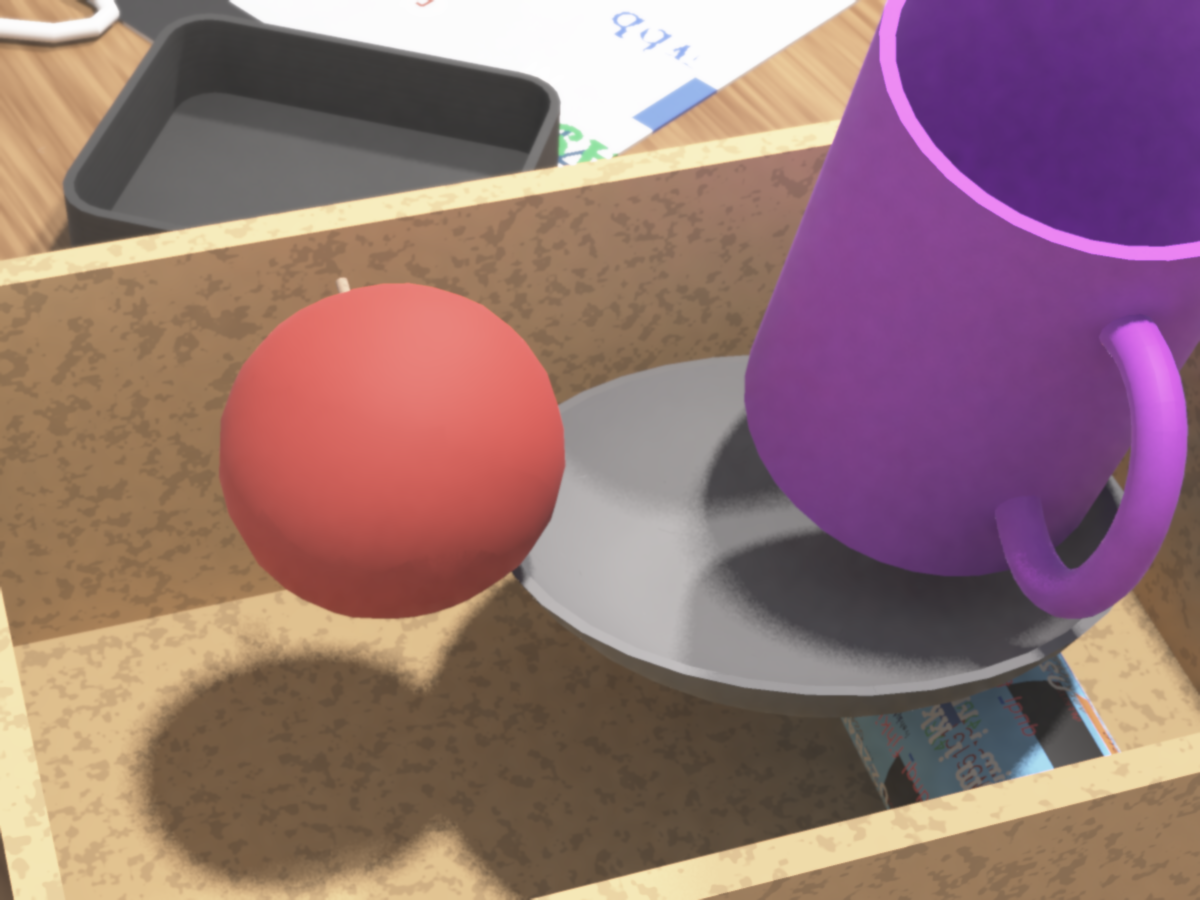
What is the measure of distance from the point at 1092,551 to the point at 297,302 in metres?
0.19

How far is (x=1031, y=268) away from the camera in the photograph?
43.1 cm

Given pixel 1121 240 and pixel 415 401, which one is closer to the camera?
pixel 415 401

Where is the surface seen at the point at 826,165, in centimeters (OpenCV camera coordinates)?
(4.5, -5.7, 47.8)

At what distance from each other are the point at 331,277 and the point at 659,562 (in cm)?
10.0

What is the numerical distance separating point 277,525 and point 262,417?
21 mm

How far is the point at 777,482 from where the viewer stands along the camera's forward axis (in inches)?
20.54

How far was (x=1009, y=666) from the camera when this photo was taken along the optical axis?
18.69 inches

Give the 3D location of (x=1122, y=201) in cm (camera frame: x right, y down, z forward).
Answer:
(11.3, -5.4, 51.5)

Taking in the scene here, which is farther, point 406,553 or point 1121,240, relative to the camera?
point 1121,240

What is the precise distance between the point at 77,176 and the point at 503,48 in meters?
0.17

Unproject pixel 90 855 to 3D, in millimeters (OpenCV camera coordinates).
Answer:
(-118, 94, 553)

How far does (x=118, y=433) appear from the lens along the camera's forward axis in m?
0.56

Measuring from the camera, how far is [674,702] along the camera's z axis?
594mm

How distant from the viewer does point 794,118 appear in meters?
0.77

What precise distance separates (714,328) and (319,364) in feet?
0.53

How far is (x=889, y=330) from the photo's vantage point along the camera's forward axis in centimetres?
46.3

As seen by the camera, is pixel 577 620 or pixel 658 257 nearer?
pixel 577 620

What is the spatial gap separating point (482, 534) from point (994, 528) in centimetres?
11.2

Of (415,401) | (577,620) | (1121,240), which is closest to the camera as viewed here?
(415,401)

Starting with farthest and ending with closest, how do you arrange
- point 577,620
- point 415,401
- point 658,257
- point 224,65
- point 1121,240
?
point 224,65 > point 658,257 > point 1121,240 > point 577,620 > point 415,401

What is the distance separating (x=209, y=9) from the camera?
79.5cm

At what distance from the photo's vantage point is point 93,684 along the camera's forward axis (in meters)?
0.59
